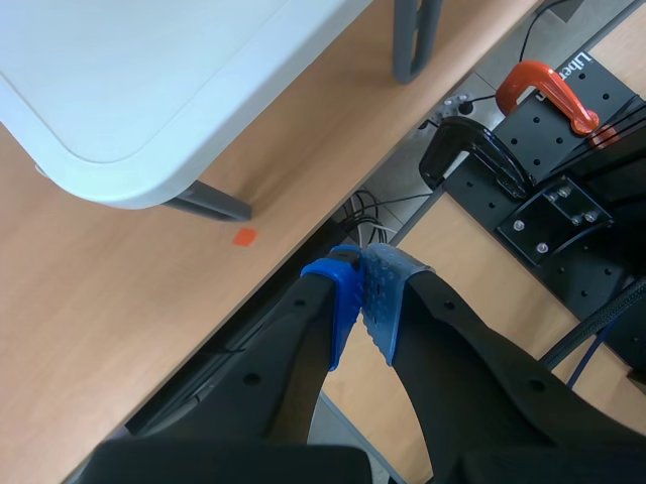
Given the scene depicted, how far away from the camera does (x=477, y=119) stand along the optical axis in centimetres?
113.8

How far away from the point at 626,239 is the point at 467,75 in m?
0.23

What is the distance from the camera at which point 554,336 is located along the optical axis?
1.259 ft

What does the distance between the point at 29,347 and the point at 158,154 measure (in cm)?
40.7

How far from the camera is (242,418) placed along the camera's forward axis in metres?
0.06

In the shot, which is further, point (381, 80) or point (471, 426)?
point (381, 80)

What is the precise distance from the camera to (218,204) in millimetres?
347

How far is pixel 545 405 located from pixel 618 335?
1.301 ft

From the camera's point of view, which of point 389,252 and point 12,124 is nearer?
point 389,252

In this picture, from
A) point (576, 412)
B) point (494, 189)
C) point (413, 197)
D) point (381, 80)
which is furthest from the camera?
point (413, 197)

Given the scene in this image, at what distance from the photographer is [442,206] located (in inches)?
15.92

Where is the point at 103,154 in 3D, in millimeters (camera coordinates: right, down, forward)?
(-125, -53, 221)

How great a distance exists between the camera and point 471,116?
1140 mm

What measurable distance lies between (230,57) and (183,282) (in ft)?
0.99

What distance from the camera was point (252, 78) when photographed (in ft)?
0.72

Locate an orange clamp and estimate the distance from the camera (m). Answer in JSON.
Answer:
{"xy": [545, 86], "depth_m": 0.380}

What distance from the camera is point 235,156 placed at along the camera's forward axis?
1.488 feet

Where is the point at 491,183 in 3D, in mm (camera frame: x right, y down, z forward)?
(162, -66, 391)
